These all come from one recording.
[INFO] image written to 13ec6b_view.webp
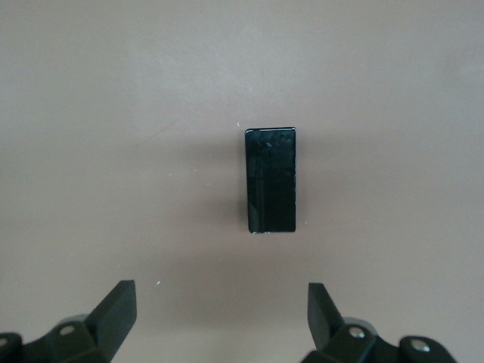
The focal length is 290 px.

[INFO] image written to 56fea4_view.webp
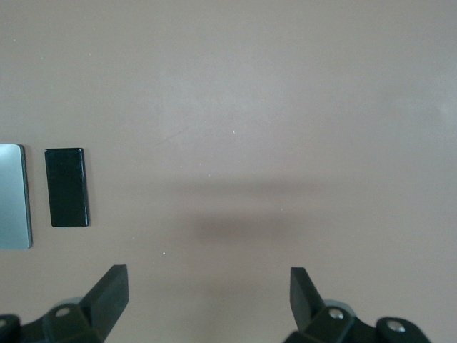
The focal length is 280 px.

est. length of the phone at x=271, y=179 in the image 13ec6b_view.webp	15.6 cm
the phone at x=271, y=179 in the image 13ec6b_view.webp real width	7.0 cm
